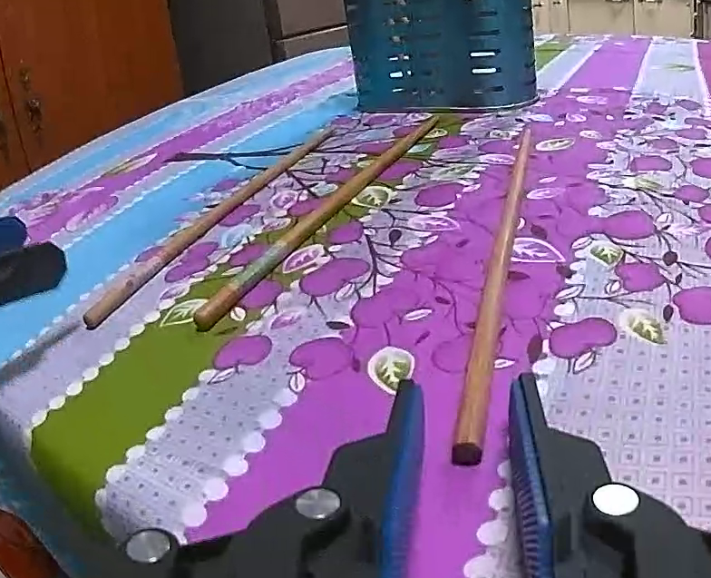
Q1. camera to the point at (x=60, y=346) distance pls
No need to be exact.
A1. From where the picture was taken, the point at (x=60, y=346) is about 0.20 m away.

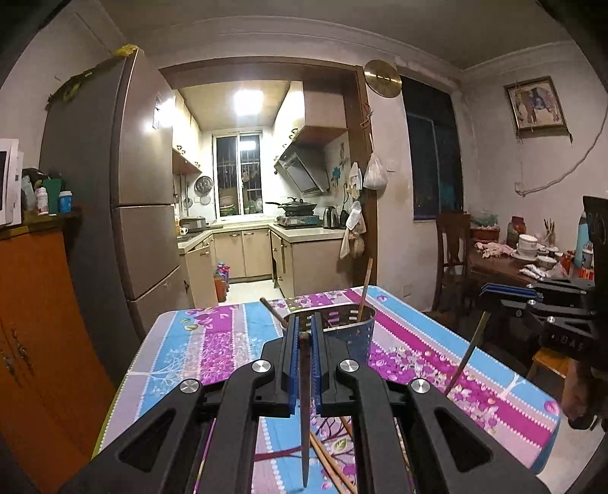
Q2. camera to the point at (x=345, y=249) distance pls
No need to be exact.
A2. From where the picture was taken, the point at (x=345, y=249) is about 1.73 m away.

